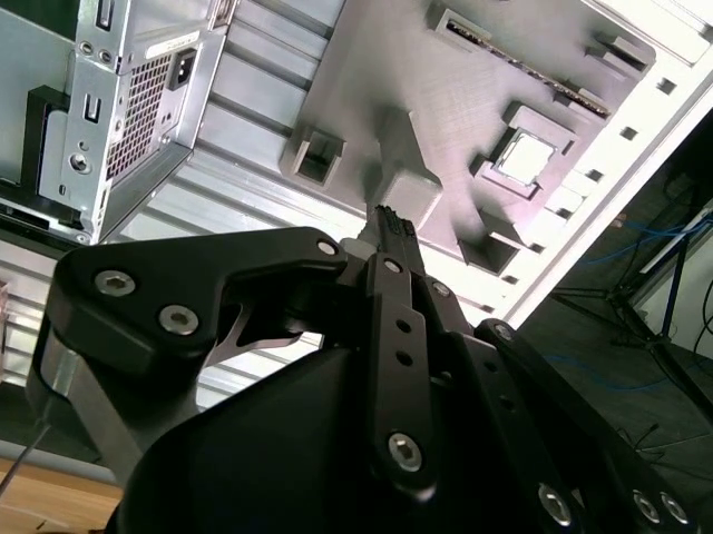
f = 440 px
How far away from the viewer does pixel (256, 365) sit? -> 49.5 cm
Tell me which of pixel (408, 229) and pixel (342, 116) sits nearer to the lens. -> pixel (408, 229)
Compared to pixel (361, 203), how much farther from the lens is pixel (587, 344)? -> 120.9 cm
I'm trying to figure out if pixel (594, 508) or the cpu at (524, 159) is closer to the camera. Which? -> pixel (594, 508)
